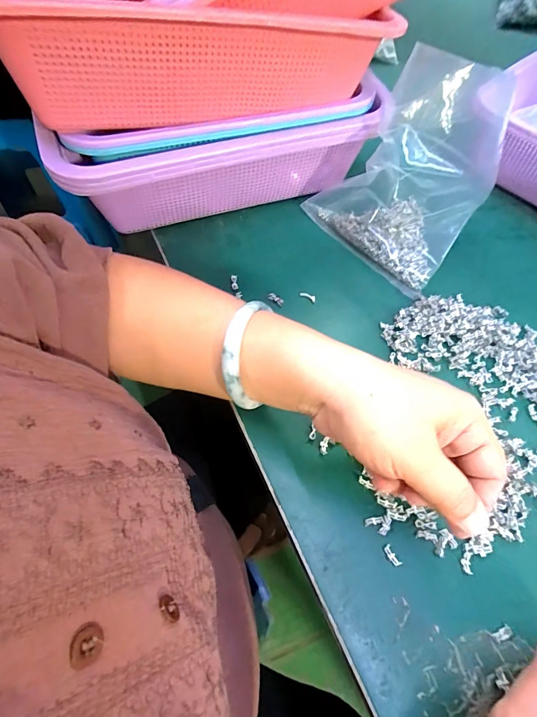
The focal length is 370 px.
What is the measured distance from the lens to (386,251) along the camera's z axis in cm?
35.3

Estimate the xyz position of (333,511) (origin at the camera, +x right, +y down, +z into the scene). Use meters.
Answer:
(0.044, 0.104, 0.254)

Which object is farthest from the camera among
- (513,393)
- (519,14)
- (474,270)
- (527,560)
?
(519,14)

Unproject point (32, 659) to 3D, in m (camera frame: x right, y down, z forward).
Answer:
(-0.083, 0.106, 0.131)

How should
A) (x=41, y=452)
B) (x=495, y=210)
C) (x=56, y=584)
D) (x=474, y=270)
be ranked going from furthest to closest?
(x=495, y=210) > (x=474, y=270) > (x=41, y=452) > (x=56, y=584)

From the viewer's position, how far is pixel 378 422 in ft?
0.585

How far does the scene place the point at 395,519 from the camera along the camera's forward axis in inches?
9.84

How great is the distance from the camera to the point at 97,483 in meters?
0.171

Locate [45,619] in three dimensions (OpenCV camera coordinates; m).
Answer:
(-0.082, 0.095, 0.136)

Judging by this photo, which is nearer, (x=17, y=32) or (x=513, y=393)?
(x=17, y=32)

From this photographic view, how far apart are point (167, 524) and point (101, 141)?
26.4cm

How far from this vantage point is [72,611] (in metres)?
0.144

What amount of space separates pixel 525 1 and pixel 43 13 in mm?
806

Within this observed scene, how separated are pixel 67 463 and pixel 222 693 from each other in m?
0.134

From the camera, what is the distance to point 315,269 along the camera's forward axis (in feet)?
1.160

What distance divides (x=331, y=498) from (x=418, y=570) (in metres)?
0.067

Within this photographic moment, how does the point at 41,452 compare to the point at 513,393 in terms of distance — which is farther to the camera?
the point at 513,393

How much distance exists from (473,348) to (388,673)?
0.780 feet

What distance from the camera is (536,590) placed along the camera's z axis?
234mm

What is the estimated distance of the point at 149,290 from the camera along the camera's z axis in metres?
0.247

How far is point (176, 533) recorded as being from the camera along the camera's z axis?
0.197m

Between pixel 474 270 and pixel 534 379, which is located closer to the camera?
pixel 534 379

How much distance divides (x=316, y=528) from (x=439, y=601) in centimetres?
8.4
